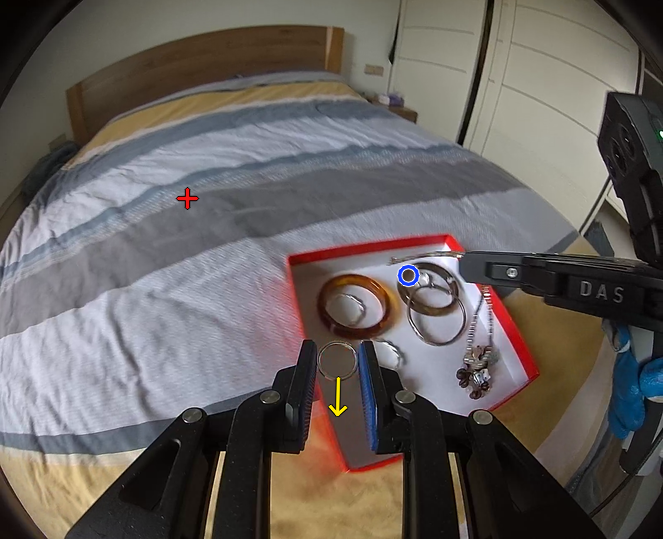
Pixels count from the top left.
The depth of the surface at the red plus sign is 14.3 inches.
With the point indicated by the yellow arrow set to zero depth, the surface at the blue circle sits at 4.0 inches.
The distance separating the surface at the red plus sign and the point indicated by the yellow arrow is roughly 15.6 inches.
